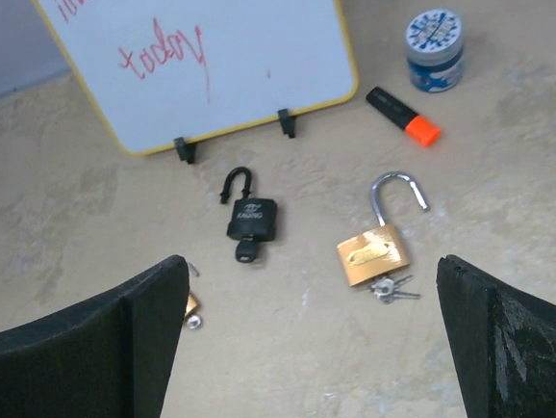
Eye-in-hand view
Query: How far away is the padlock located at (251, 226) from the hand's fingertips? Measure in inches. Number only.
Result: 13.8
